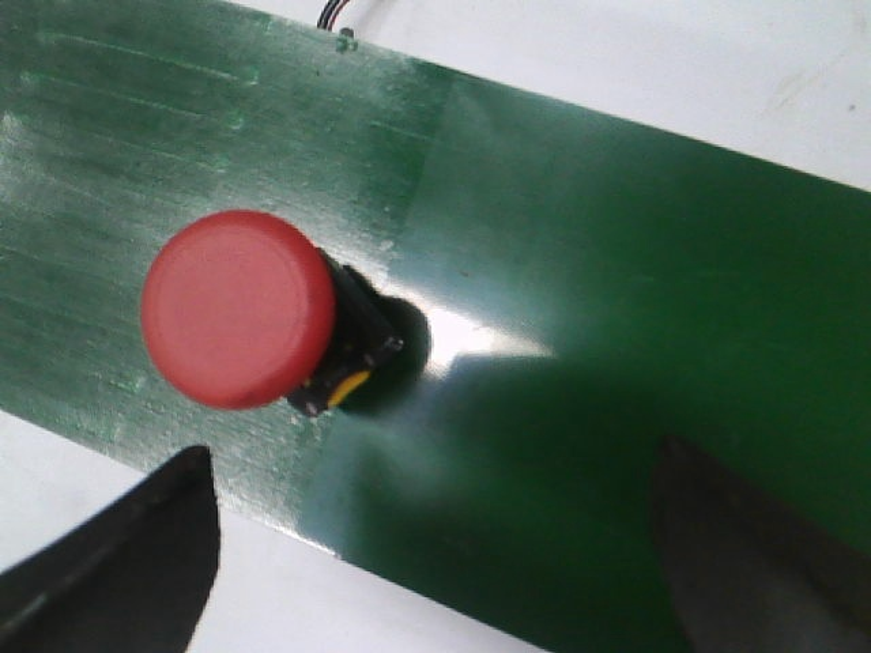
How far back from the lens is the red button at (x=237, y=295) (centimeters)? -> 13 centimeters.
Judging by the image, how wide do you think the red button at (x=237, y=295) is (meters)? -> My estimate is 0.04 meters.
